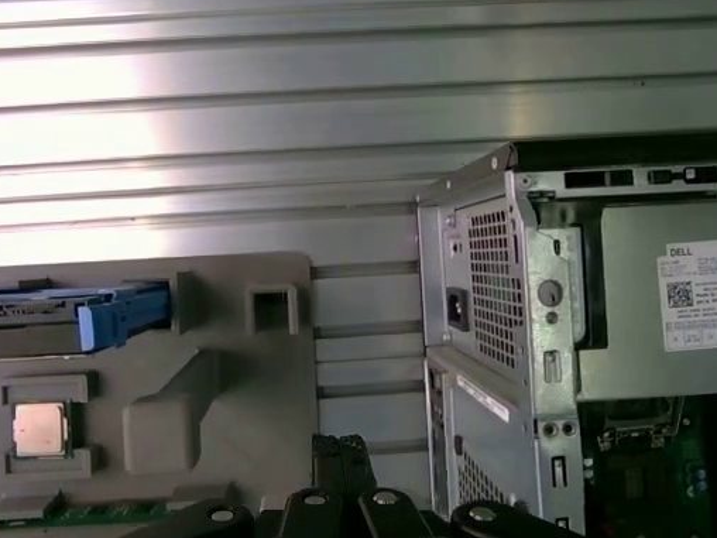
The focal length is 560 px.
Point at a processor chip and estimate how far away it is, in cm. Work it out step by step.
Pixel: (40, 428)
Edge pixels: (13, 429), (68, 429)
Size in the image = 68 − 13 = 55 px
True size ≈ 3.4 cm
Distance from the camera = focal length × true size ÷ size in the image = 560 × 3.4 ÷ 55 = 34.6 cm
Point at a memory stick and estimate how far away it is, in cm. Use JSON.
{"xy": [95, 513], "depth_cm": 34.1}
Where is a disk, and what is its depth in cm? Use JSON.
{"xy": [26, 319], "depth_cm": 21.5}
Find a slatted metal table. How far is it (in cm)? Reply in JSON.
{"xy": [278, 62], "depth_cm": 37.8}
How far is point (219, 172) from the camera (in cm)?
37.5
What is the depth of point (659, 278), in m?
0.218
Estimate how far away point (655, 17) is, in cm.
38.5
